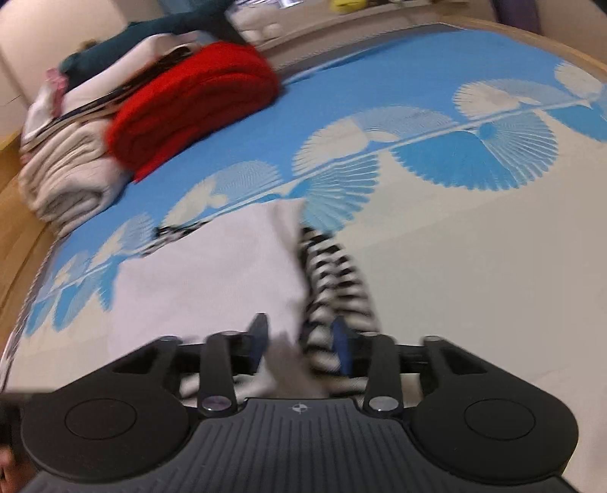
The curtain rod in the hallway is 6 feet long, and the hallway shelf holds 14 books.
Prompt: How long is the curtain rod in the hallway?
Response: The curtain rod in the hallway is 6 feet long.

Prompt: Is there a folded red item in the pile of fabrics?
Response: Yes, there is a folded red item in the pile.

Prompt: Looking at this photo, what's the depth of the garment at x=212, y=277? Measure in millimetres. Tell me briefly.
Response: The garment at x=212, y=277 sits about 245 millimetres away.

Prompt: How far would I have to move to get from the red knit at x=193, y=102 to the garment at x=212, y=277 in a straight line? Measure in millimetres. Tell me briefly.
Response: Close to 677 millimetres.

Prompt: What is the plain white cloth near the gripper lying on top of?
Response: A black-and-white striped cloth

Prompt: Looking at this photo, what's the depth of the red knit at x=193, y=102? Measure in millimetres. Tell me briefly.
Response: Somewhere near 688 millimetres.

Prompt: From the camera, how far is the bed cover at x=474, y=242? Measure in millimetres. Tell me briefly.
Response: 238 millimetres.

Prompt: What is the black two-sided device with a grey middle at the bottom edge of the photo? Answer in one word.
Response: Gripper

